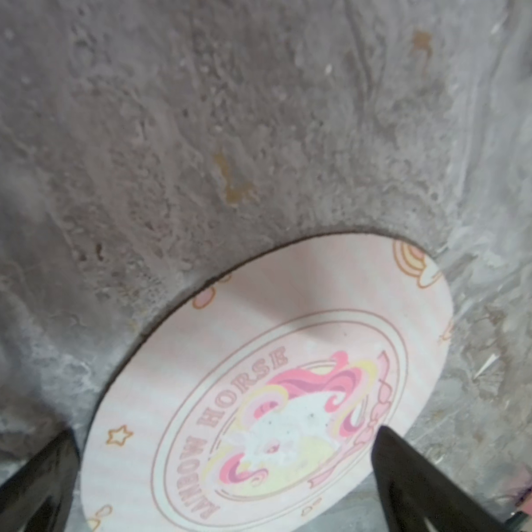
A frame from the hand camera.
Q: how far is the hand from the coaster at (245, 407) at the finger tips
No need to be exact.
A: 2 cm
